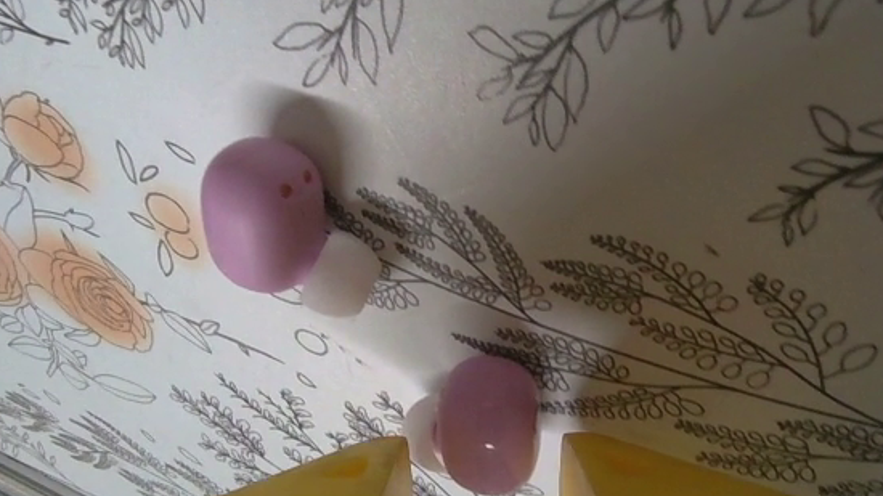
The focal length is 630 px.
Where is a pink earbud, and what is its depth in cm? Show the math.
Pixel: (265, 220)
Opposite edges: (223, 151), (333, 316)
Size in pixels = sqrt((333 - 223)^2 + (316 - 151)^2) = 198 px
Real size: about 2.6 cm
Depth = focal length * real size / size in pixels = 630 * 2.6 / 198 = 8.3 cm
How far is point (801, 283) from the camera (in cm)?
6.8
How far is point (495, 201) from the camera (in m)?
0.077
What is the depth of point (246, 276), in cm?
8.2
